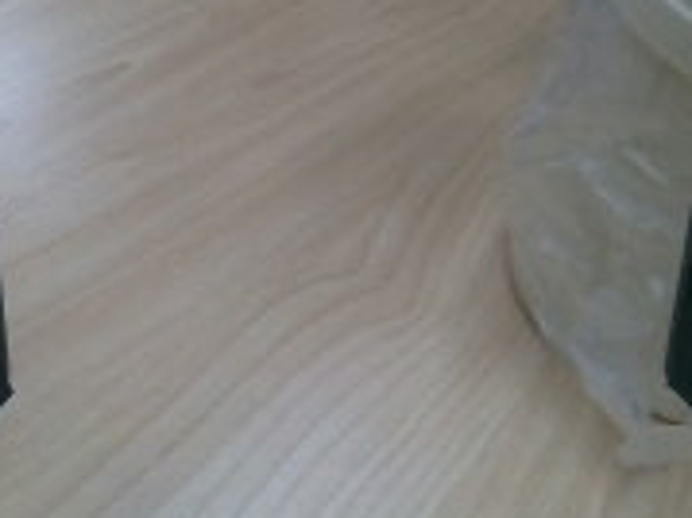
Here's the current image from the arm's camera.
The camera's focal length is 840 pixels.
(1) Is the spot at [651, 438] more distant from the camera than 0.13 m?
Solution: yes
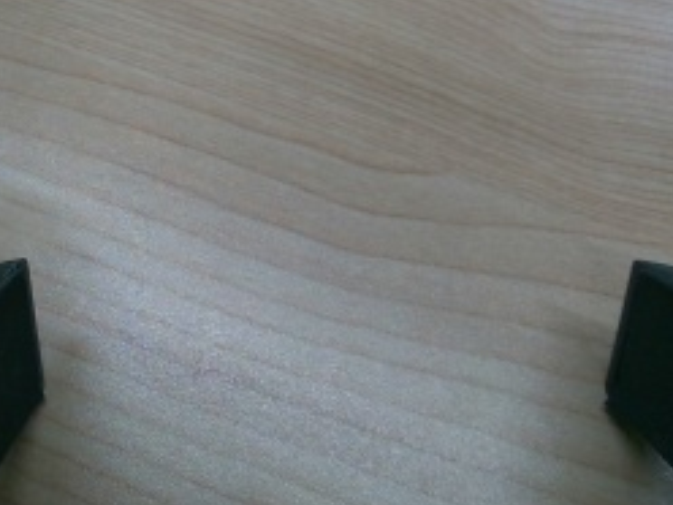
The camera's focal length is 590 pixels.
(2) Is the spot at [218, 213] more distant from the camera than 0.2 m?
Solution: no
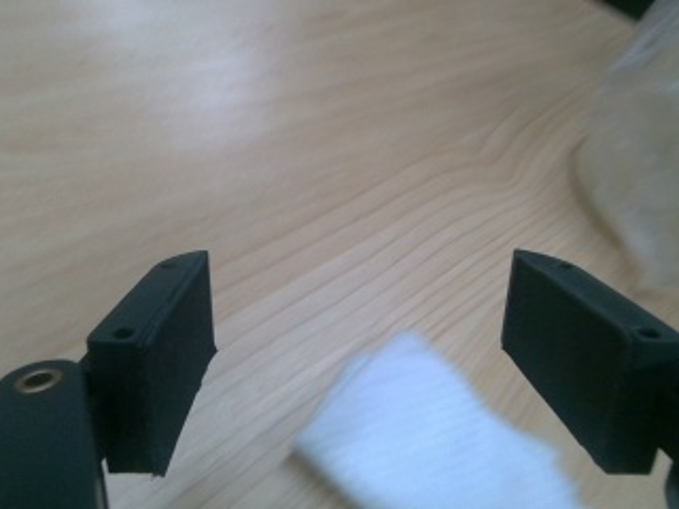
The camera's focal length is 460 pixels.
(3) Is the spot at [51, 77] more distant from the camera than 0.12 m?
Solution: yes
